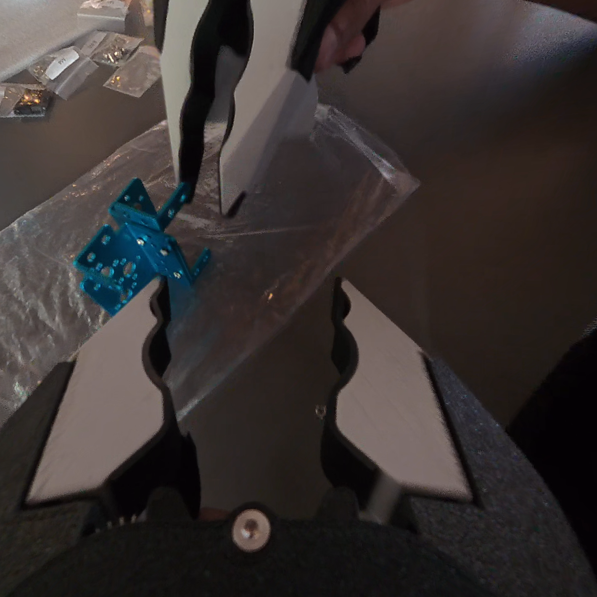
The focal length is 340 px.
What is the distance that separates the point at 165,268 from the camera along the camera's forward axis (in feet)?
0.566

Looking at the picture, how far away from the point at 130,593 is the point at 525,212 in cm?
25.7

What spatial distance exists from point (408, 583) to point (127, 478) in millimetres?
48

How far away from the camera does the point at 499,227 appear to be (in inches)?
8.63

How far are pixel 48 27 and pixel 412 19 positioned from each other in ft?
1.042

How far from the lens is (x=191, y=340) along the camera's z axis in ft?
0.578

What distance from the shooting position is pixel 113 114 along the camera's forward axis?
0.814 feet

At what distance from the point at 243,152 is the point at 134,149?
136 millimetres

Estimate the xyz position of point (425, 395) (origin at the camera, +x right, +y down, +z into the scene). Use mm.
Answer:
(29, 23, 83)

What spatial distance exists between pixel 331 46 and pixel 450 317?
0.472 feet

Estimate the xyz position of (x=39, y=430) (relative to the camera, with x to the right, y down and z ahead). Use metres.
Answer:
(-0.054, 0.028, 0.063)

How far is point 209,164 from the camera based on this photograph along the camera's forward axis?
0.757 feet

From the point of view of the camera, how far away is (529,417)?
0.172m

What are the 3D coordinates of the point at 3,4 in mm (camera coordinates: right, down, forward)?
(-283, -281, 299)

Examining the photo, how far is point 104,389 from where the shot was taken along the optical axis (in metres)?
0.074

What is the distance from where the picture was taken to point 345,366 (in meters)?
0.107

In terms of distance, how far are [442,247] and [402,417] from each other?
0.156 m

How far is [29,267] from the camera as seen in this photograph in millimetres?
188
